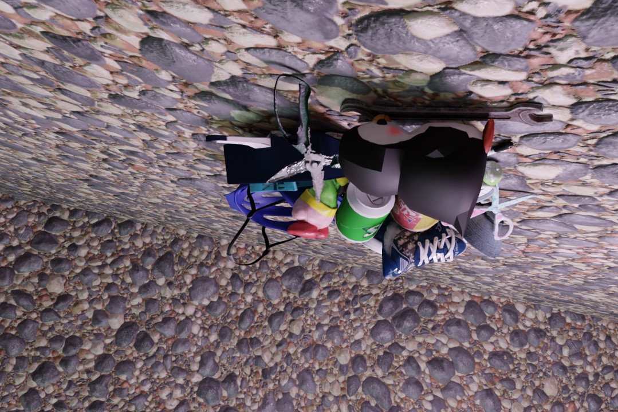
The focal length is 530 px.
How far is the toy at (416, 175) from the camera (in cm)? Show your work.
Opposite edges: (338, 160), (487, 160)
Physical span across the line of sight ≈ 18.8 cm
Span in pixels = 487 - 338 = 149 px
Distance = focal length * physical span / span in pixels = 530 * 18.8 / 149 = 66.9 cm
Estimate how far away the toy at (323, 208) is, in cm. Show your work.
Opposite edges: (326, 180), (304, 238)
Physical span across the line of sight ≈ 11.6 cm
Span in pixels = sqrt((326 - 304)^2 + (238 - 180)^2) = 62 px
Distance = focal length * physical span / span in pixels = 530 * 11.6 / 62 = 99.2 cm
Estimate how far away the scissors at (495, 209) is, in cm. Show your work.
Opposite edges: (471, 217), (534, 195)
Physical span across the line of sight ≈ 12.3 cm
Span in pixels = sqrt((534 - 471)^2 + (217 - 195)^2) = 67 px
Distance = focal length * physical span / span in pixels = 530 * 12.3 / 67 = 97.3 cm
